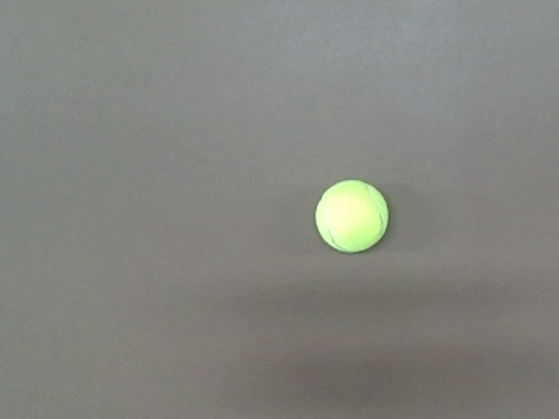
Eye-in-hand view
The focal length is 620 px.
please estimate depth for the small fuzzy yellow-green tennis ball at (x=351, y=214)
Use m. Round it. 0.55
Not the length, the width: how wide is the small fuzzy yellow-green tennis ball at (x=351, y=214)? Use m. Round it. 0.07
